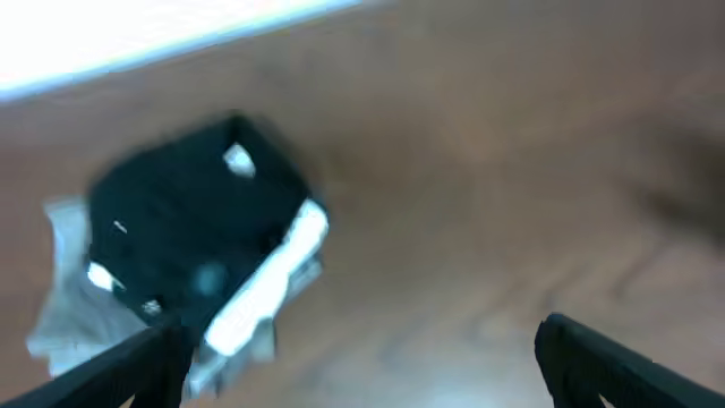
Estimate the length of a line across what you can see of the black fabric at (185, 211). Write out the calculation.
Physical size: about 18.7 cm
Endpoints: (131, 157), (249, 275)
Size in pixels = sqrt((249 - 131)^2 + (275 - 157)^2) = 167 px
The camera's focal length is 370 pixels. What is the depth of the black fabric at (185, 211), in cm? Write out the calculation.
Distance = focal length * physical size / size in pixels = 370 * 18.7 / 167 = 41.4 cm
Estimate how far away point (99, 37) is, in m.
0.566
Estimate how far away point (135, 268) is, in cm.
36.4
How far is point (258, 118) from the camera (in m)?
0.580
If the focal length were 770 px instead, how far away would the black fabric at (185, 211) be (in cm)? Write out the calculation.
Distance = focal length * physical size / size in pixels = 770 * 18.7 / 167 = 86.2 cm
